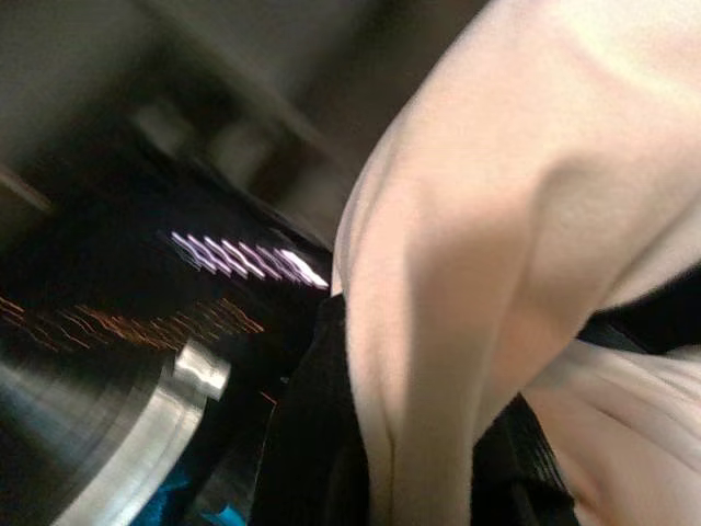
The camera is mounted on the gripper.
> how about the spot at pixel (652, 147), is it farther than 12 cm from the camera
[A] Yes
[B] No
[B]
> Give me the depth of the spot at pixel (472, 149).
[A] 12 cm
[B] 7 cm
[B]
> Give the depth of the spot at pixel (646, 67) relative to the camera.
[A] 7 cm
[B] 4 cm
[C] 12 cm
[D] 2 cm
[A]
> What's the range from the camera to the spot at pixel (451, 135)?
[A] 14 cm
[B] 7 cm
[B]
> How far is the spot at pixel (541, 452) from where the picture was taken?
[A] 12 cm
[B] 6 cm
[C] 21 cm
[B]
